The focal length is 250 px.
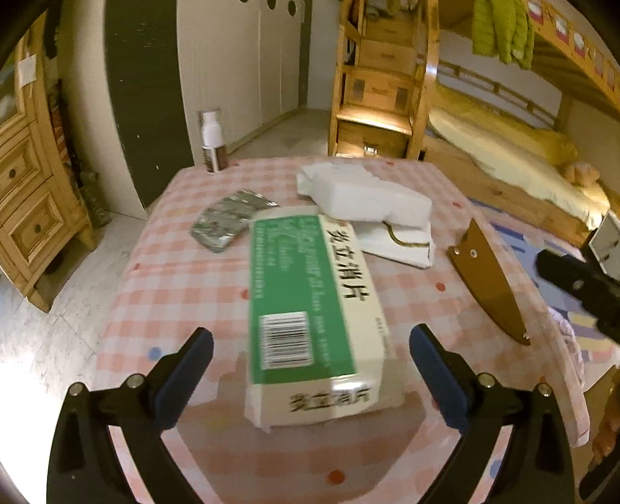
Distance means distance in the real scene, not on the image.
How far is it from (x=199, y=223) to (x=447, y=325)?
0.241 meters

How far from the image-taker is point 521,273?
202mm

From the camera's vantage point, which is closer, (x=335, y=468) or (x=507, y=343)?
(x=335, y=468)

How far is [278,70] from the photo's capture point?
1521 mm

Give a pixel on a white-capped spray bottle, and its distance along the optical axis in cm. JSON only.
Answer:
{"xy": [212, 143], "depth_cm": 28.5}

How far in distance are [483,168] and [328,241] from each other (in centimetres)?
127.6

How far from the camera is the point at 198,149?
3.575 ft

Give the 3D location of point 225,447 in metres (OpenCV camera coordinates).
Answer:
(-0.048, 0.109, 0.099)

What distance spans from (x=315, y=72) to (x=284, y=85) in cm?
64.3

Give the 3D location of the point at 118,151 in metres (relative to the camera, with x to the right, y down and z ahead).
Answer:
(-0.734, -0.396, 0.667)

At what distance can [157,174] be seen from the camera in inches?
34.78

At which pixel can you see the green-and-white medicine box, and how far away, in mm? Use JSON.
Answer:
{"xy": [312, 312], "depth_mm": 138}

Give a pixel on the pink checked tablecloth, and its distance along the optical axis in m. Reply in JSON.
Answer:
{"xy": [185, 280], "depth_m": 0.183}

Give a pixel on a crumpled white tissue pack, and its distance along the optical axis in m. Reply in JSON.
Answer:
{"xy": [370, 196], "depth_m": 0.196}

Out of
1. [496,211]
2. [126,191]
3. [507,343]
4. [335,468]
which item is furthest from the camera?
[496,211]

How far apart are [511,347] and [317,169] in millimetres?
284

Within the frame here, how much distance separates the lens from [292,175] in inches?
12.25

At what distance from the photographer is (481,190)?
1.072 metres

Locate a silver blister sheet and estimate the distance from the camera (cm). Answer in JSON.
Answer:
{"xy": [228, 220], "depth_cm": 22.0}

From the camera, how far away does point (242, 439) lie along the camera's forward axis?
10.4 cm

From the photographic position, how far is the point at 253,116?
1484 millimetres

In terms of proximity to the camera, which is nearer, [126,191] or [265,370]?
[265,370]
